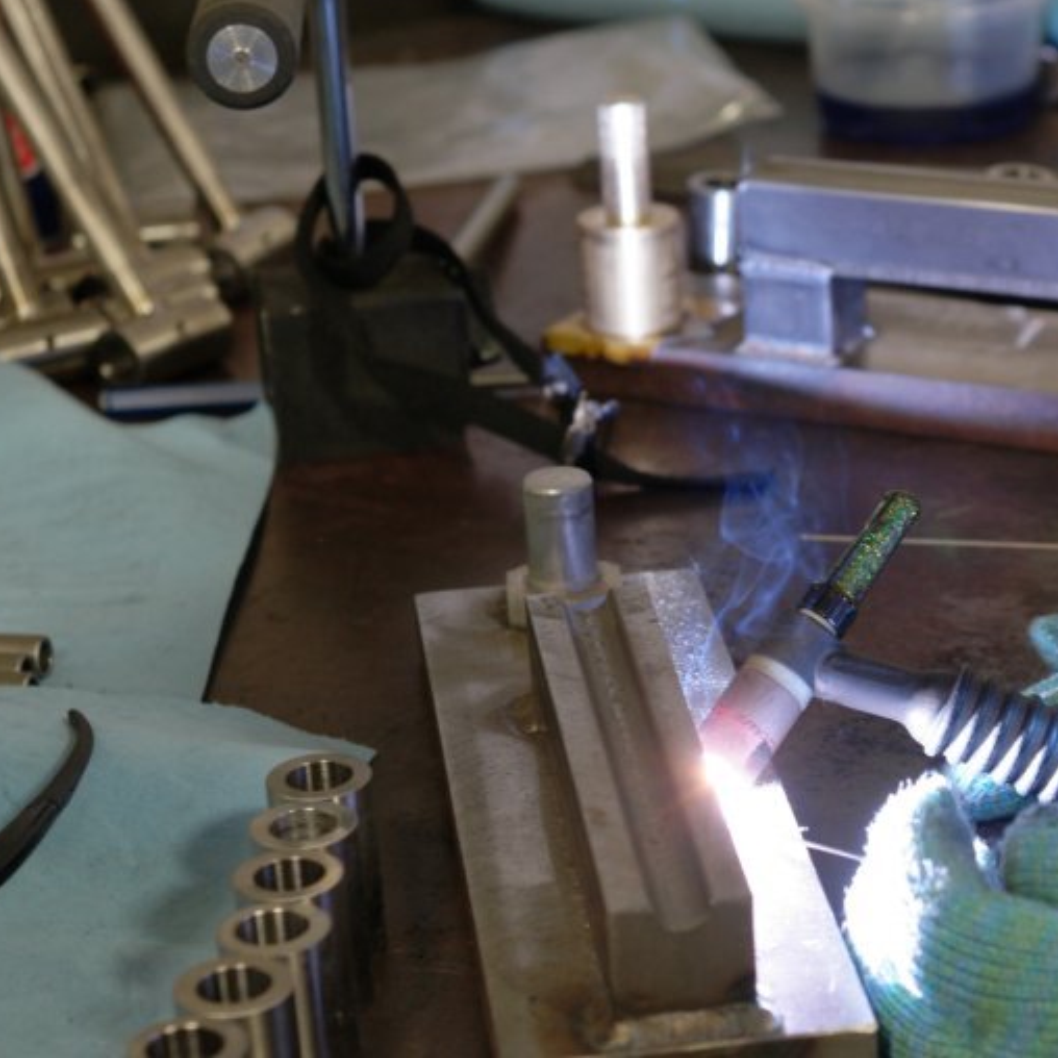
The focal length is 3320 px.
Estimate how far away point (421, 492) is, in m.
1.16
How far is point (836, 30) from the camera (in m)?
1.56
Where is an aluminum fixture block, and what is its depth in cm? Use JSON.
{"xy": [998, 259], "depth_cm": 117.1}
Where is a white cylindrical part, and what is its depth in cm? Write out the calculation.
Pixel: (634, 273)
Endpoints: (634, 338), (650, 205)
Apparent size = sqrt((650 - 634)^2 + (338 - 205)^2) = 134 px
True size: about 5.0 cm
Depth = focal length * true size / apparent size = 3320 * 5.0 / 134 = 123.9 cm
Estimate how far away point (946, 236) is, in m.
1.17
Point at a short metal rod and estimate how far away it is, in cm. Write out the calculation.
Pixel: (561, 527)
Endpoints: (557, 465), (563, 590)
Apparent size = sqrt((563 - 557)^2 + (590 - 465)^2) = 125 px
True size: about 3.6 cm
Depth = focal length * true size / apparent size = 3320 * 3.6 / 125 = 95.6 cm
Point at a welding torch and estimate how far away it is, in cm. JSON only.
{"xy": [963, 717], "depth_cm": 86.1}
